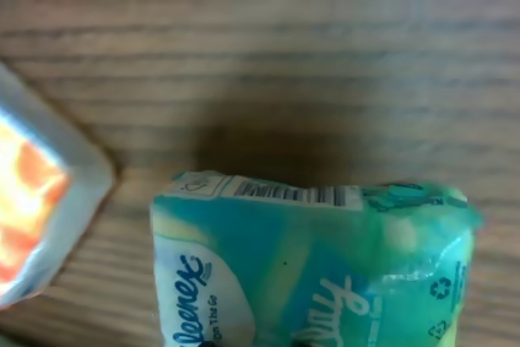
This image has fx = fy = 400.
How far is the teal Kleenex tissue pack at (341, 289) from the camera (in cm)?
8.5
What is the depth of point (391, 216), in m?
0.08
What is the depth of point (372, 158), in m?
0.11
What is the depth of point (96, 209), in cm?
12.1
